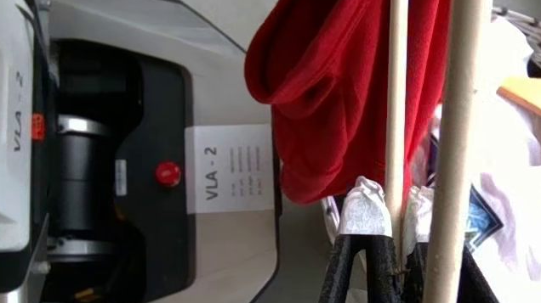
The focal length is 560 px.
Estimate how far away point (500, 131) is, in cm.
60.7
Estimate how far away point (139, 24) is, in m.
0.656
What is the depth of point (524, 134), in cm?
62.2
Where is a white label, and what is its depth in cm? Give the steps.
Position in the image: (230, 153)
Opposite edges: (229, 126), (231, 212)
Size in pixels = √((231 - 229)² + (212 - 126)²) = 86 px
Physical size ≈ 10.1 cm
Distance = focal length × physical size / size in pixels = 560 × 10.1 / 86 = 65.8 cm
